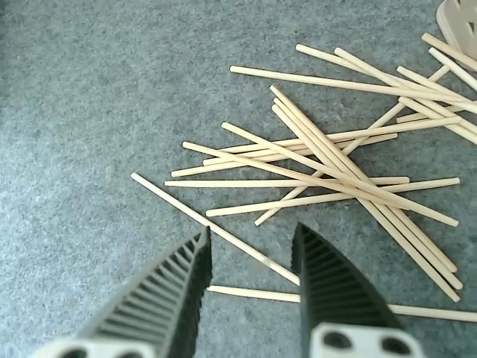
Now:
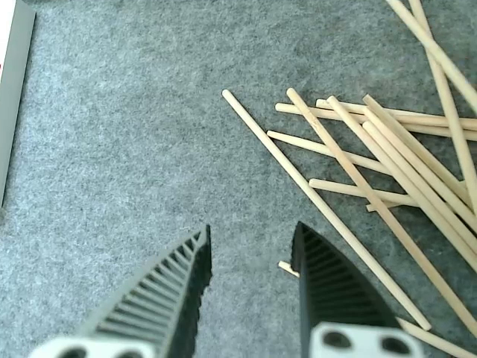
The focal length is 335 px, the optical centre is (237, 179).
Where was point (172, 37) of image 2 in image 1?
[84, 147]
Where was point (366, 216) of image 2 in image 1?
[256, 231]
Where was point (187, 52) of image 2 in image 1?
[98, 154]
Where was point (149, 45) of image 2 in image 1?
[67, 158]
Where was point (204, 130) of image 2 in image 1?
[126, 207]
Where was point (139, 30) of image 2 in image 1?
[57, 148]
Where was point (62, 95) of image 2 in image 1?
[6, 217]
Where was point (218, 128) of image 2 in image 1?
[135, 203]
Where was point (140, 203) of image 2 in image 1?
[91, 282]
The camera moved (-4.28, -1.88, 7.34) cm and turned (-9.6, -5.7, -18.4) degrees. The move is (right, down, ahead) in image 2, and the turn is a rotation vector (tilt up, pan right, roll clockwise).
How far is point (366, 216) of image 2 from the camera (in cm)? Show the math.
In image 1: (256, 231)
Lens distortion: small
Corrected for the turn = (256, 231) rotated by (9.6, 5.7, 18.4) degrees = (280, 184)
Shift in x = 280 - 366 = -86 px
Pixels from centre = 280 - 237 = 43 px
Depth = (focal length * move right - pixels from centre * move ahead) / shift = (335 * (-4.28) - 43 * 7.34) / (-86) = (-1433.8 - 315.62) / (-86) = -1749.42 / (-86) = 20.3 cm
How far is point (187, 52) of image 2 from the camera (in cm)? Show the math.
In image 1: (98, 154)
Lens distortion: small
Corrected for the turn = (98, 154) rotated by (9.6, 5.7, 18.4) degrees = (155, 61)
Shift in x = 155 - 187 = -32 px
Pixels from centre = 155 - 237 = -82 px
Depth = (focal length * move right - pixels from centre * move ahead) / shift = (335 * (-4.28) - (-82) * 7.34) / (-32) = (-1433.8 - (-601.88)) / (-32) = -831.92 / (-32) = 26.0 cm
